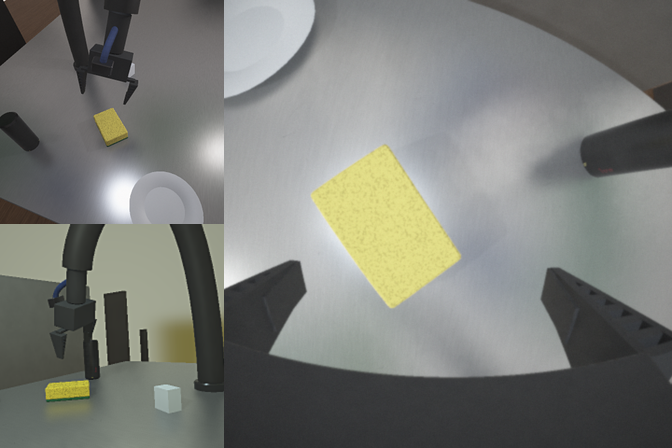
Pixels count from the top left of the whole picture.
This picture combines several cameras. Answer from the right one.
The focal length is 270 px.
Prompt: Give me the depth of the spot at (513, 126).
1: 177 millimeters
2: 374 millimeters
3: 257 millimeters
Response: 3

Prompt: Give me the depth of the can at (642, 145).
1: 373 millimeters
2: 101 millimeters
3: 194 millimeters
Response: 3

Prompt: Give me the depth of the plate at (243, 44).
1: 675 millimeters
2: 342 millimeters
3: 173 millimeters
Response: 3

